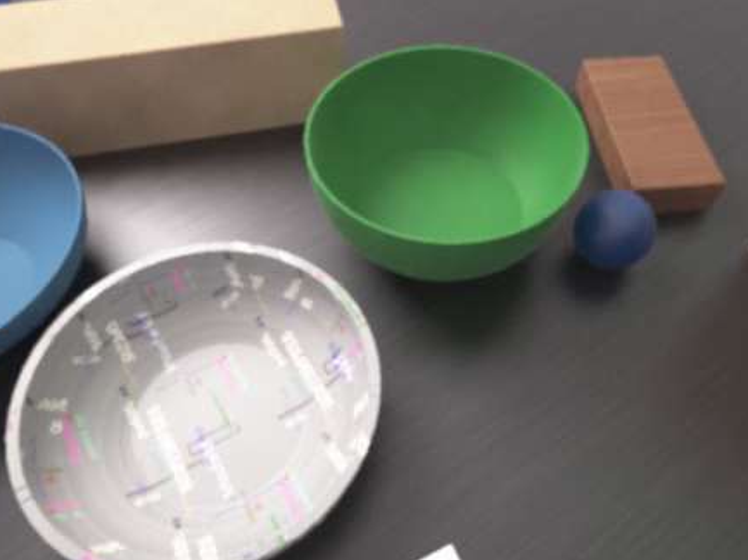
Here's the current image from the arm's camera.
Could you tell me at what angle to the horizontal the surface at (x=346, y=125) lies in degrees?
73°
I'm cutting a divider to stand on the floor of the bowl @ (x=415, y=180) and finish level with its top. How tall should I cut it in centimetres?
5.7 cm
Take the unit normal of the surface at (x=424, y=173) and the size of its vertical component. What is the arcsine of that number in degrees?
90°
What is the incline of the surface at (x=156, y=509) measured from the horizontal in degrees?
26°
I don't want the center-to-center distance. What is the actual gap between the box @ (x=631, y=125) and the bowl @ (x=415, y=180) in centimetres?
4.4 cm
